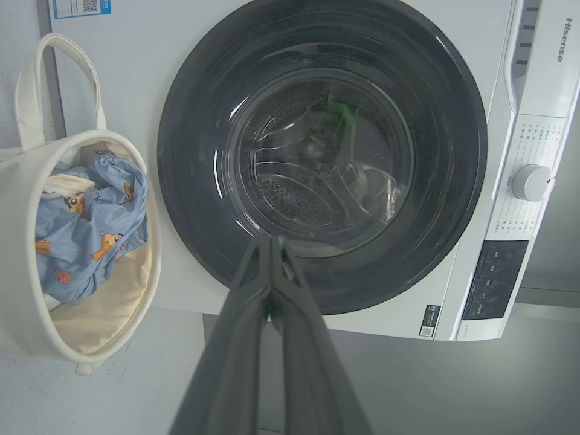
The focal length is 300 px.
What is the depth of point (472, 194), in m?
0.427
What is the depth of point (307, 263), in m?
0.508
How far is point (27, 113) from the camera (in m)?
0.286
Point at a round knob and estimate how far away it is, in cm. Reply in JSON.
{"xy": [533, 180], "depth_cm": 45.1}
